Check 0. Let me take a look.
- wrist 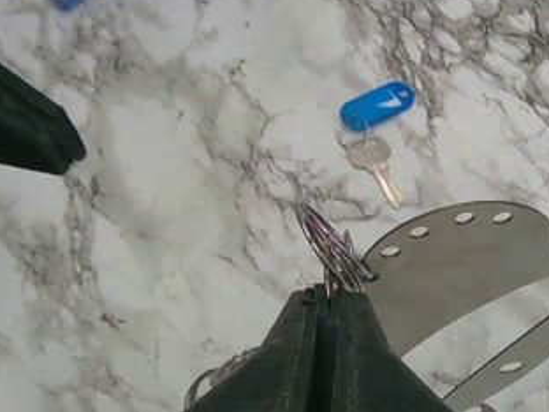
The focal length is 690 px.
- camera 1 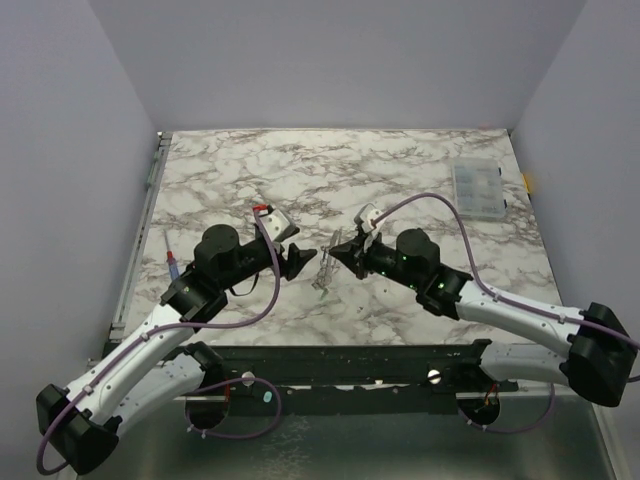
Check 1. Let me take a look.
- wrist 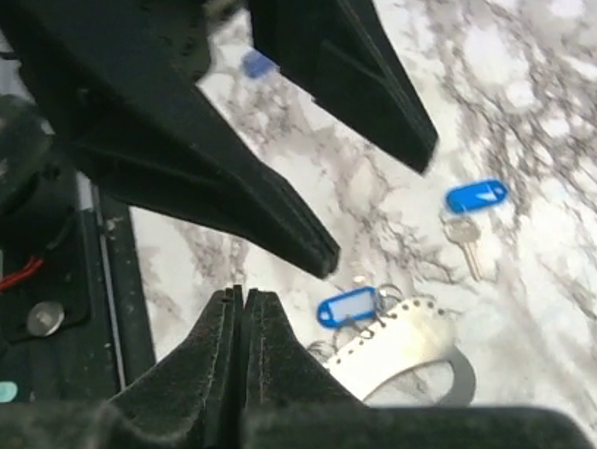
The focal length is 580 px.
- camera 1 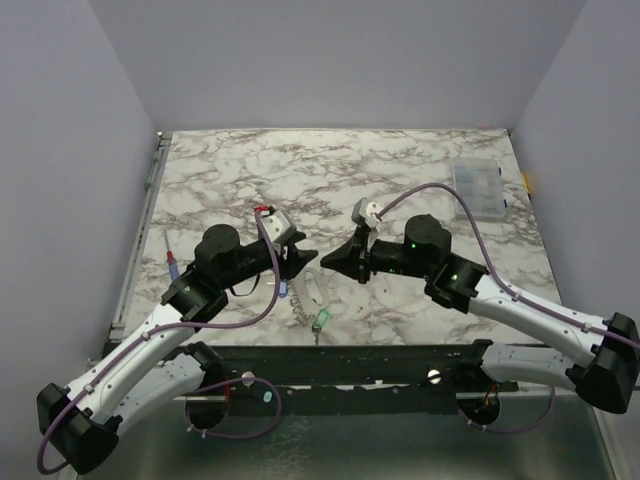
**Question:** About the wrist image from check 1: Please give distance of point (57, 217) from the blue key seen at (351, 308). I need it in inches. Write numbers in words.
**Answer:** ten inches

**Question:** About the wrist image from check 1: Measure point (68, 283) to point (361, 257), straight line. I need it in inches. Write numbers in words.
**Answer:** nine inches

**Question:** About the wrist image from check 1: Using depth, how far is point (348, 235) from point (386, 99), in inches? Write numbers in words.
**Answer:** eleven inches

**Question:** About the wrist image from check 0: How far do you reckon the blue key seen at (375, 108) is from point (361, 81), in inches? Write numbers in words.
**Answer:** one inch

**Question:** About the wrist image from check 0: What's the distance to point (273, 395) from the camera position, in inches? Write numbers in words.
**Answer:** three inches

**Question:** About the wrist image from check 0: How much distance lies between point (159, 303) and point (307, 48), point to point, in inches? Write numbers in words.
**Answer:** eight inches

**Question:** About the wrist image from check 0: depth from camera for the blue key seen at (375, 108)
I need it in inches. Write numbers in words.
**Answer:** sixteen inches

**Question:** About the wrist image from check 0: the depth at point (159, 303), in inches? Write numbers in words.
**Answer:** fifteen inches

